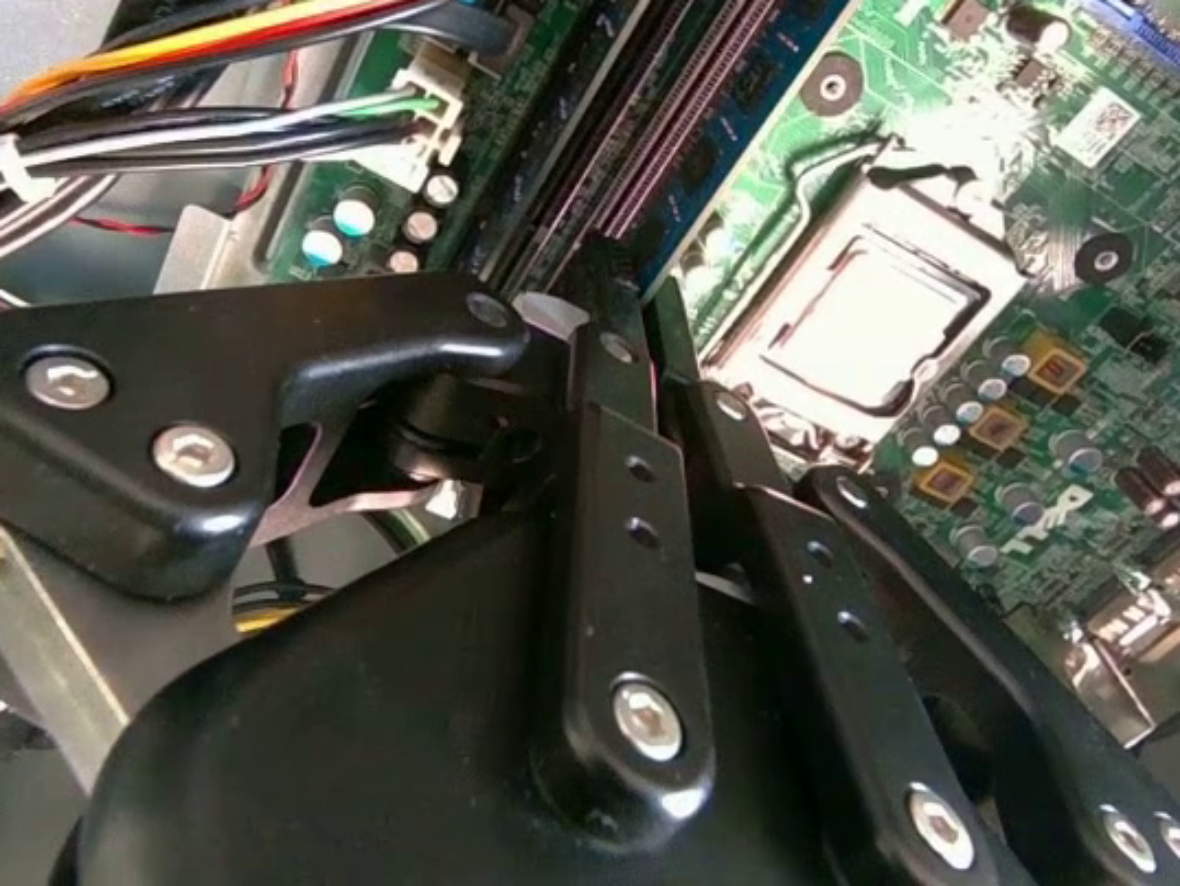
The processor socket @ column 895, row 284 is approximately 55 millimetres in width.
Relative to the camera, the processor socket @ column 895, row 284 sits at a depth of 182 millimetres.
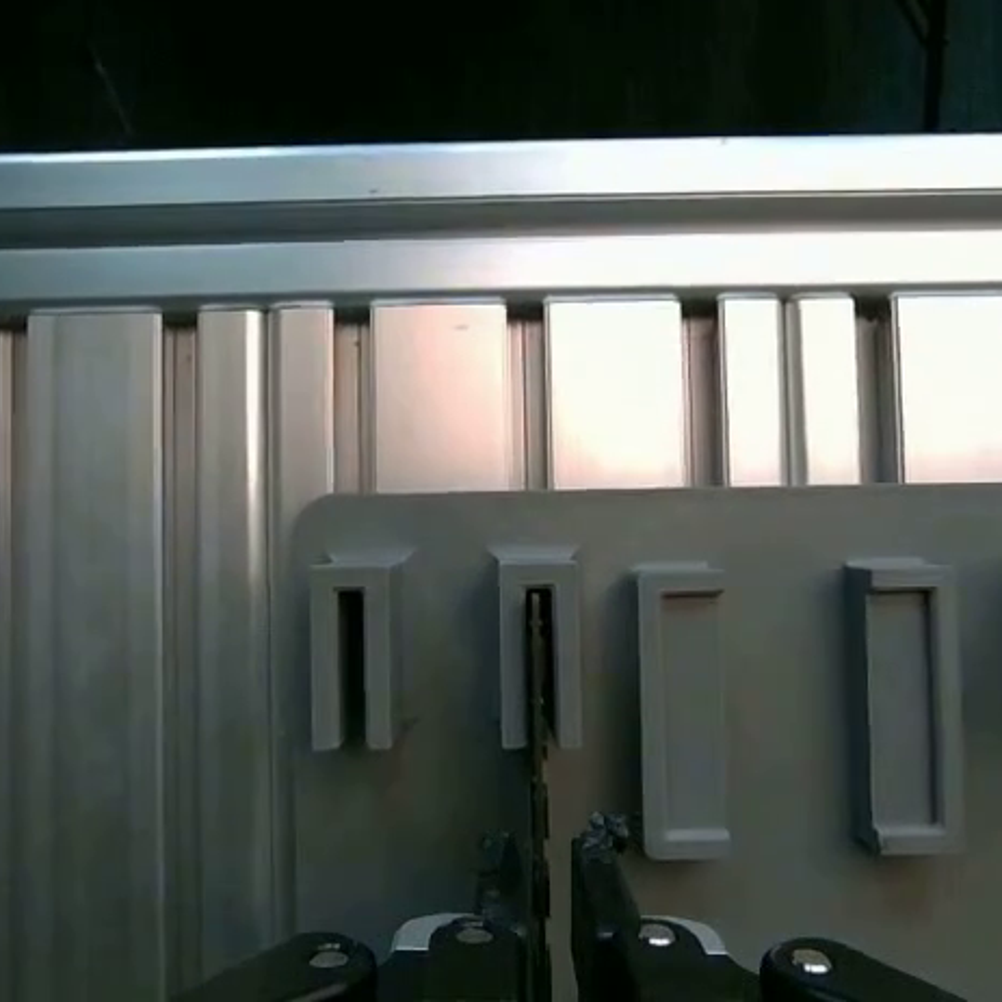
Relative to the camera, the grey holder block @ column 903, row 607 sits at a depth of 177 millimetres.
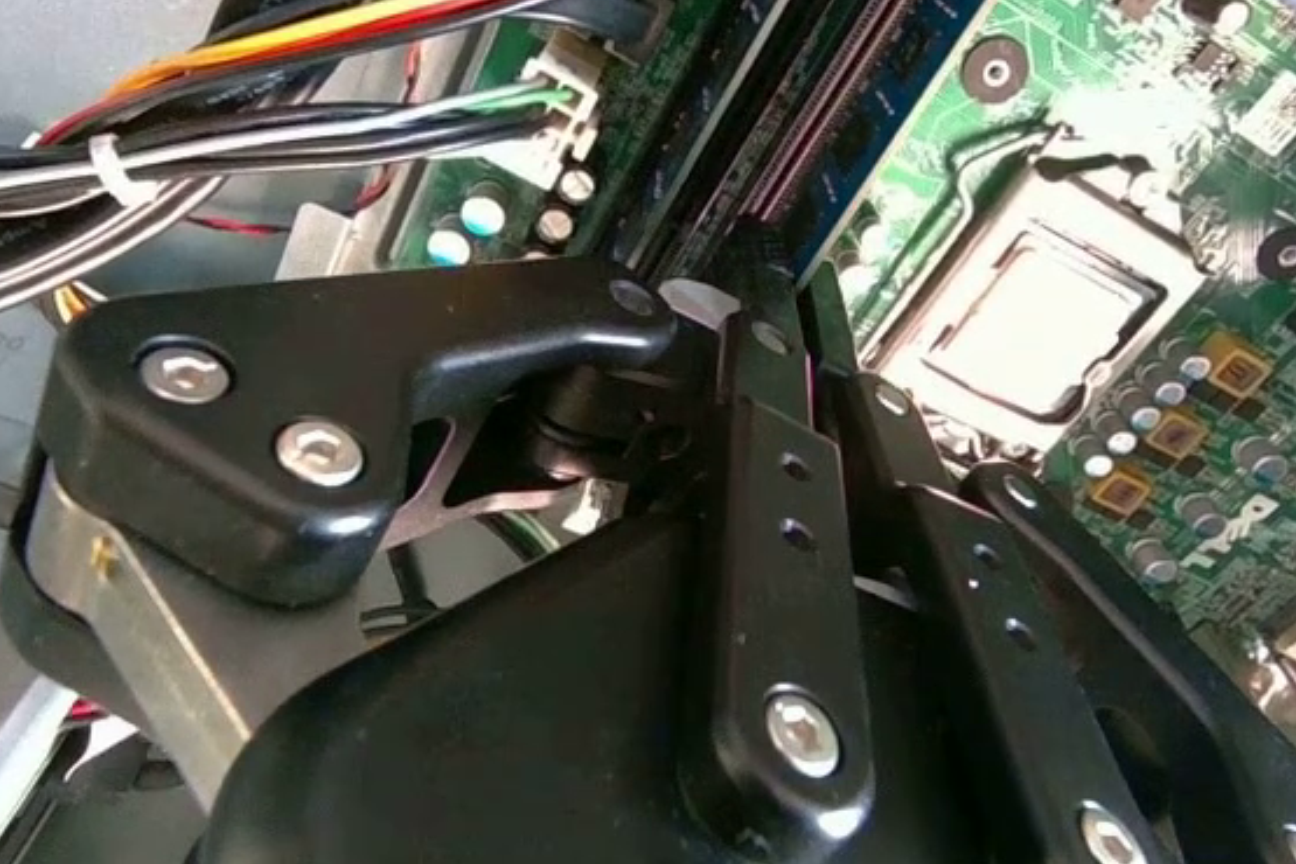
Relative to the camera, the motherboard @ column 1030, row 59 sits at a depth of 161 millimetres.
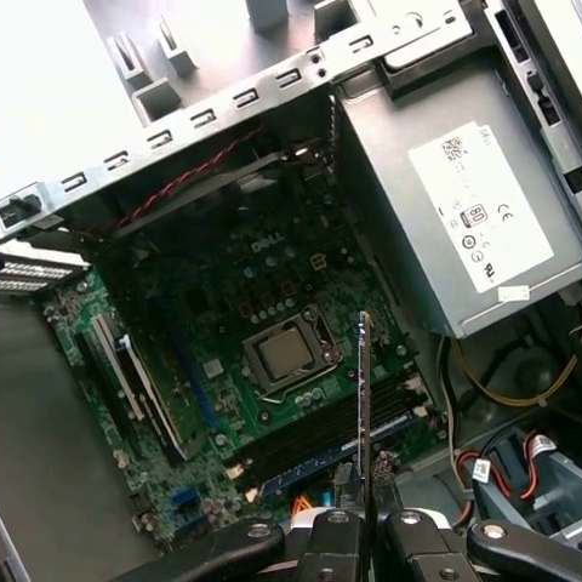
Relative to the camera, the processor socket @ column 294, row 351 sits at a depth of 369 millimetres.
